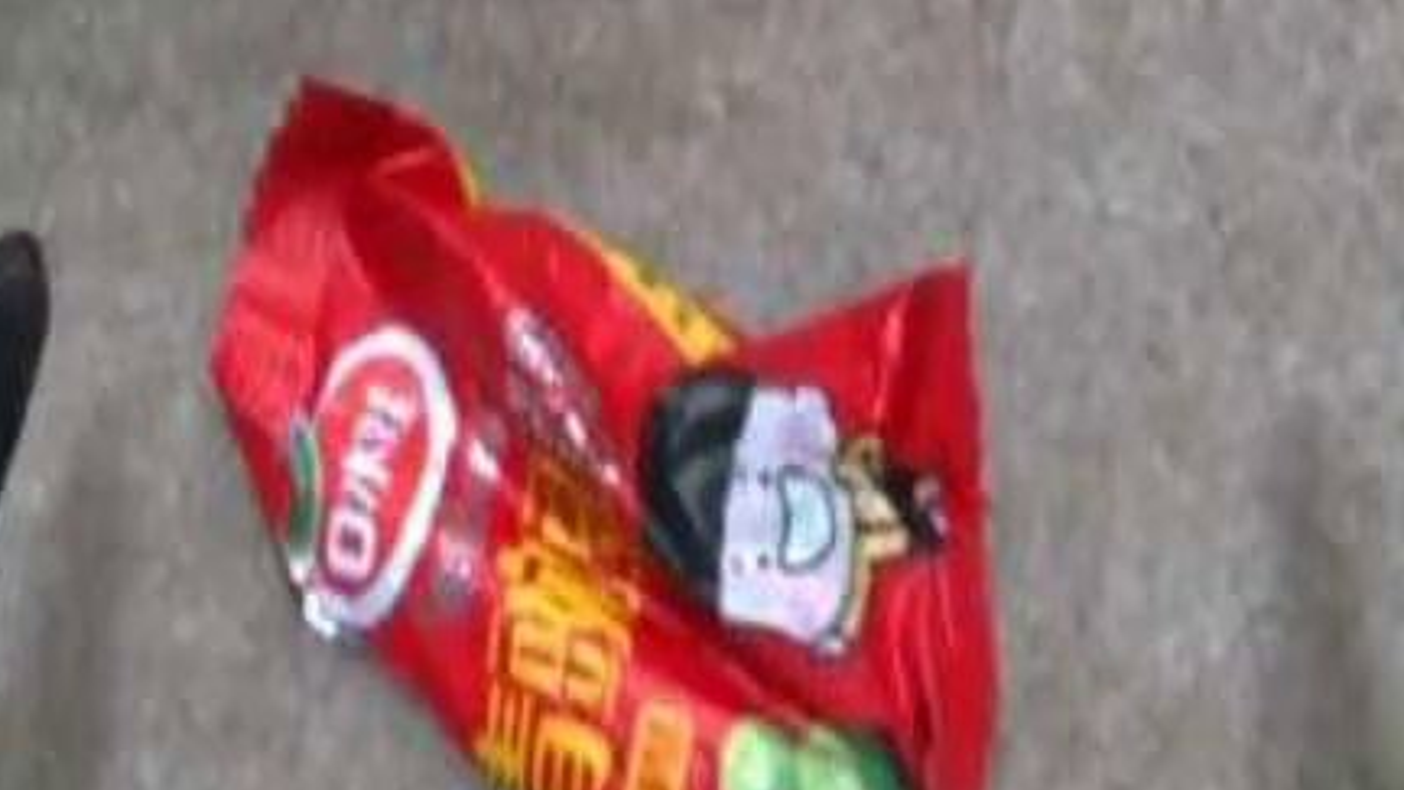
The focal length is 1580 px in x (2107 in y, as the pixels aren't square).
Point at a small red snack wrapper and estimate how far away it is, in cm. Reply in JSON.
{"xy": [638, 583], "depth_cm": 13.3}
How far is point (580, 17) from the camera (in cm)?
15.2
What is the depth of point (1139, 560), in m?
0.14
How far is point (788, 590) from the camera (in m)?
0.13
